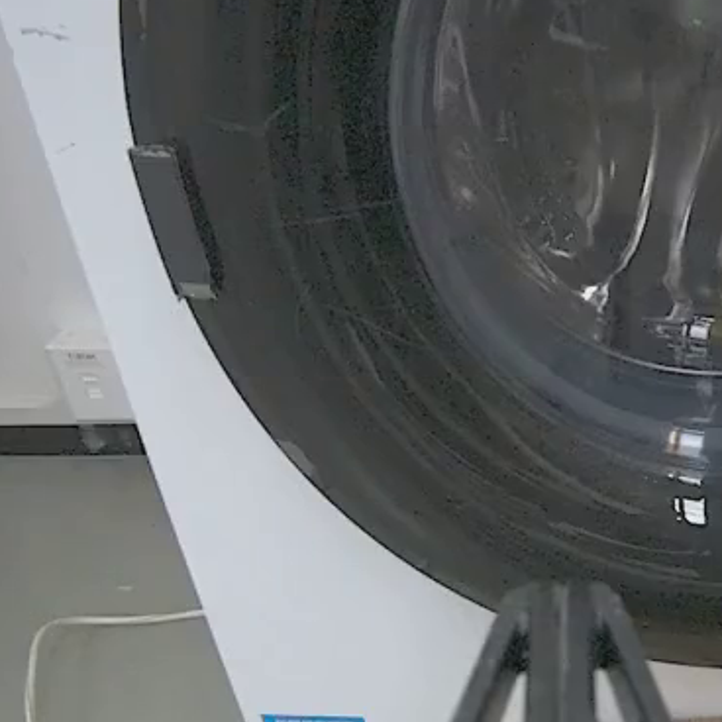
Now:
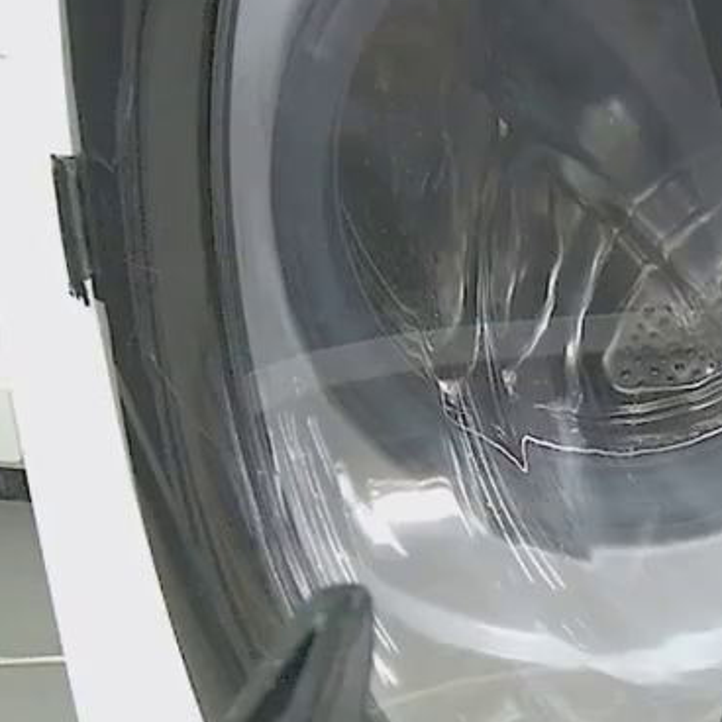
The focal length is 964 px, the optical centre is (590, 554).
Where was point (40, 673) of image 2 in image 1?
[186, 629]
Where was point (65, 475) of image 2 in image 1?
[187, 463]
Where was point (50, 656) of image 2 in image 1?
[192, 610]
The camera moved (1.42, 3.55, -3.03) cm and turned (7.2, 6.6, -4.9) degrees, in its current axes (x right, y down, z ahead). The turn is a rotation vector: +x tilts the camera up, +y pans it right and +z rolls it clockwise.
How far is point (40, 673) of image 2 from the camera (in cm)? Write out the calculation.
Match in image 1: (186, 629)
Lens distortion: small
With the camera's turn undone = (186, 629) rotated by (-7.2, -6.6, 4.9) degrees = (29, 718)
Shift in y = 718 - 673 = 45 px
Pixels from centre = 718 - 554 = 164 px
Depth = (focal length * move down - pixels from centre * move ahead) / shift = (964 * 3.55 - 164 * (-3.03)) / 45 = (3422.2 - (-496.92)) / 45 = 3919.12 / 45 = 87.1 cm
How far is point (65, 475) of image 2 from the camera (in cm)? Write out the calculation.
Match in image 1: (187, 463)
Lens distortion: small
With the camera's turn undone = (187, 463) rotated by (-7.2, -6.6, 4.9) degrees = (57, 542)
Shift in y = 542 - 475 = 67 px
Pixels from centre = 542 - 554 = -12 px
Depth = (focal length * move down - pixels from centre * move ahead) / shift = (964 * 3.55 - (-12) * (-3.03)) / 67 = (3422.2 - 36.36) / 67 = 3385.84 / 67 = 50.5 cm
